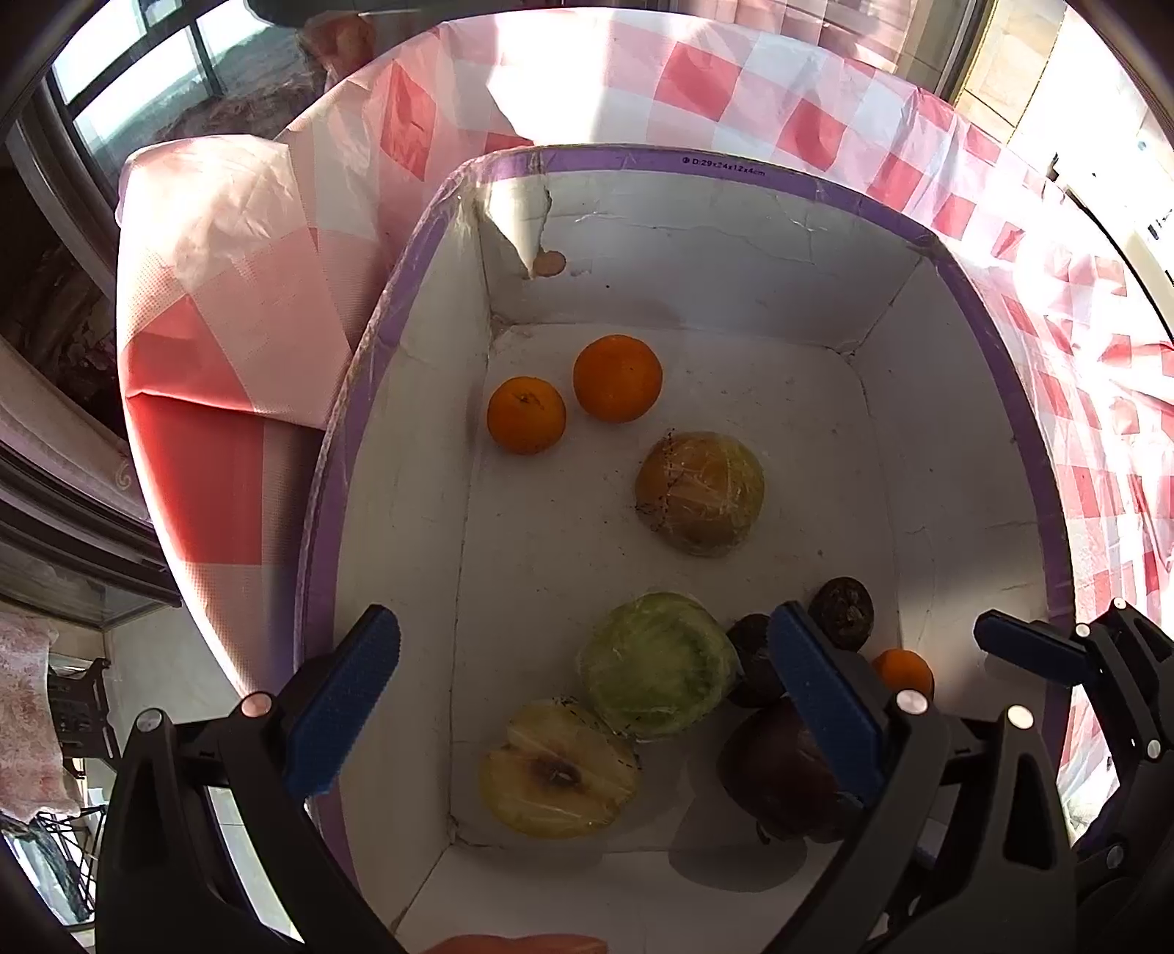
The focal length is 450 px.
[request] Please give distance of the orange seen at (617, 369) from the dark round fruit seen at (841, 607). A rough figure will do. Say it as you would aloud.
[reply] Six inches.
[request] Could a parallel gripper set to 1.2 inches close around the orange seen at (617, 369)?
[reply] Nope.
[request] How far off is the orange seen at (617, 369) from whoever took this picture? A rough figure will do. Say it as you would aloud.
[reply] Eight inches.
